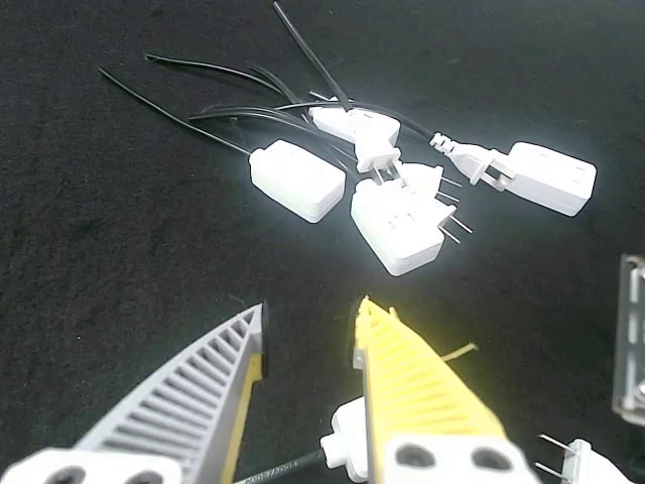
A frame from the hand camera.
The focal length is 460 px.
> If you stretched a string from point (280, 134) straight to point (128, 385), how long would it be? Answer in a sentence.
The Euclidean distance from point (280, 134) to point (128, 385) measures 16.8 cm.
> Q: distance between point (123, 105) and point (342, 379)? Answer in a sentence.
The real-world distance between point (123, 105) and point (342, 379) is approximately 22.1 cm.
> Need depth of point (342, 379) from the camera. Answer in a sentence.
The depth of point (342, 379) is 21.0 cm.
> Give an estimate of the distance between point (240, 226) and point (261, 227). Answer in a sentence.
The segment joining point (240, 226) and point (261, 227) has a length of 1.2 cm.
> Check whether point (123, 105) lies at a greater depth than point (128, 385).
yes
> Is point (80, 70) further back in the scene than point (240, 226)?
yes
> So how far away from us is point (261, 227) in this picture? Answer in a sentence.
The range from the camera to point (261, 227) is 25.3 cm.
